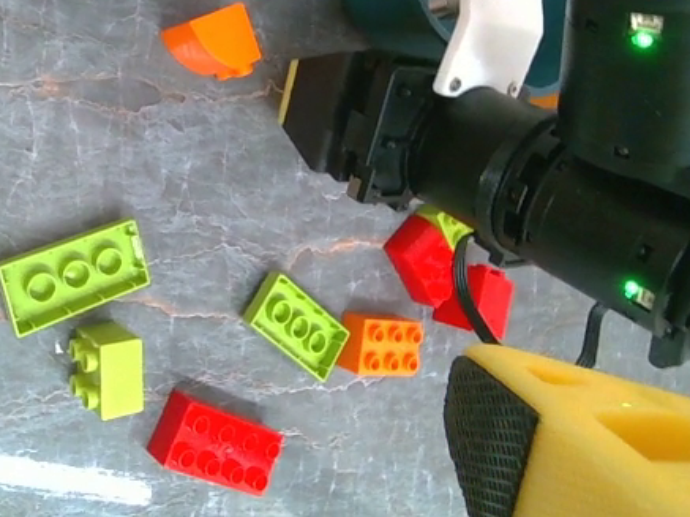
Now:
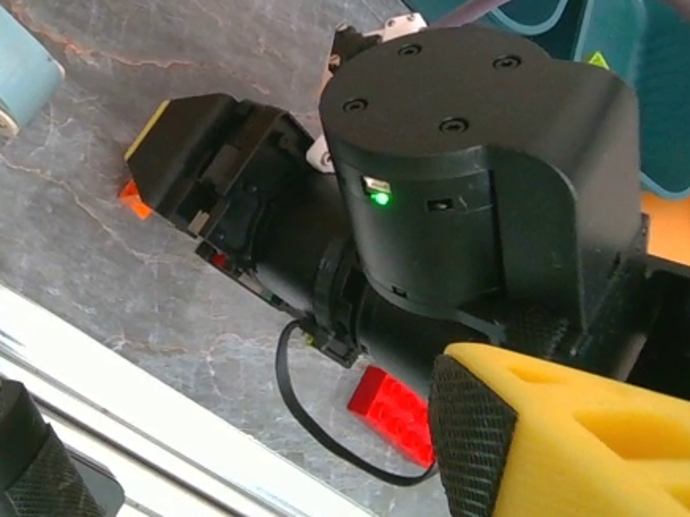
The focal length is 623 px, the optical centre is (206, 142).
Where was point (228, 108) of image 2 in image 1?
moved
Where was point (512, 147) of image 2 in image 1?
moved
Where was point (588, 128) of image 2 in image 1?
moved
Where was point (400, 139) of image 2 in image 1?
moved
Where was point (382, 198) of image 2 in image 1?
moved
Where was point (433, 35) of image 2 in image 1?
moved
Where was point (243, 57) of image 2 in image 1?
out of view
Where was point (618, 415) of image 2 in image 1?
on the gripper
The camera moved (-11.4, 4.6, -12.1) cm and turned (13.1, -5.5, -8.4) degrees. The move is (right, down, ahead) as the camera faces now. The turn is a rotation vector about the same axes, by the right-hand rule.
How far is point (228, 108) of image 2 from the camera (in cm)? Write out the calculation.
Same point in image 1: it moved, so can't triangulate
Depth ≈ 26.8 cm
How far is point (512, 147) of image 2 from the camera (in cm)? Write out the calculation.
Same point in image 1: it moved, so can't triangulate
Depth ≈ 12.8 cm
